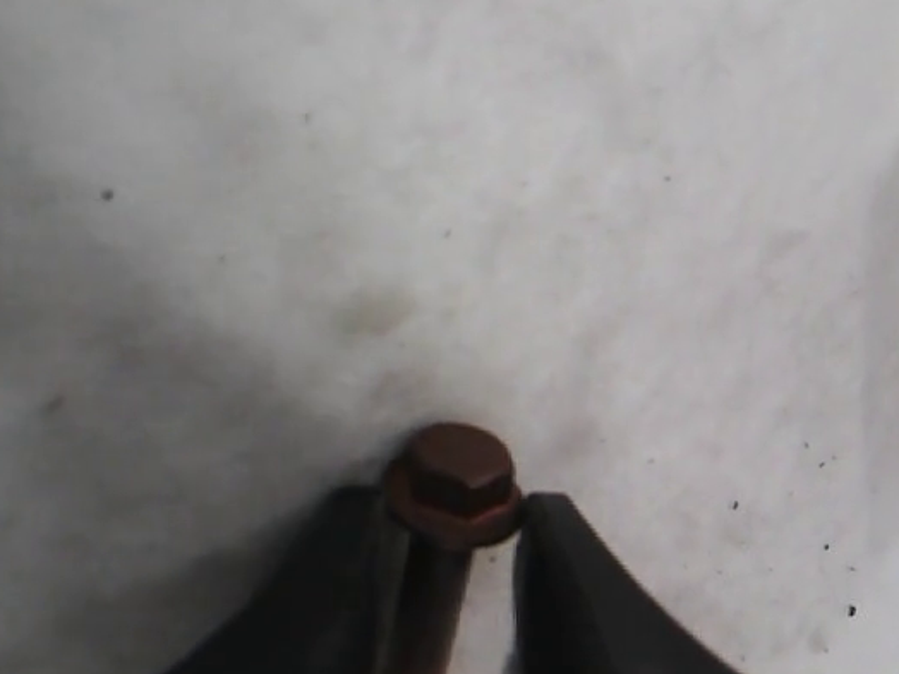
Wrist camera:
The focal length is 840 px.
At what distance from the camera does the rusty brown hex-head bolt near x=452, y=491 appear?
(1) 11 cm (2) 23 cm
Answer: 1
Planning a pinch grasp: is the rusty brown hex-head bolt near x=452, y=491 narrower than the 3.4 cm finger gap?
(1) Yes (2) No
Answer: 1
